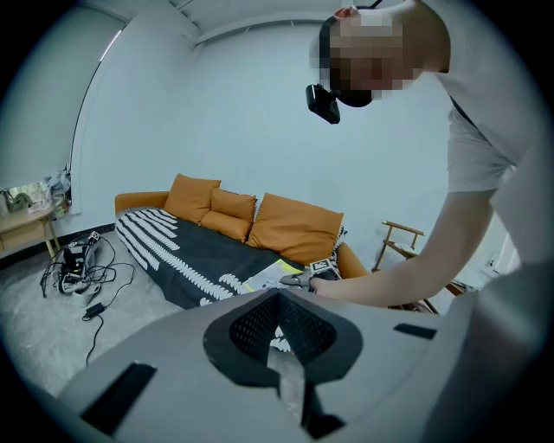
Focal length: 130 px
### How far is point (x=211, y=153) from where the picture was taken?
The depth is 42.4 inches.

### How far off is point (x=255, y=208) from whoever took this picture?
Approximately 36.4 inches.

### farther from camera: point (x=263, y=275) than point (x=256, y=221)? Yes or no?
No

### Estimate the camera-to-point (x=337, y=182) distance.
Around 33.9 inches.

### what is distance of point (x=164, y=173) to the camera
About 50.7 inches.

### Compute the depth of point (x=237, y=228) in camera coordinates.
Depth: 33.3 inches.

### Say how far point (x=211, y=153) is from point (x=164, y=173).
I get 31.9 inches.

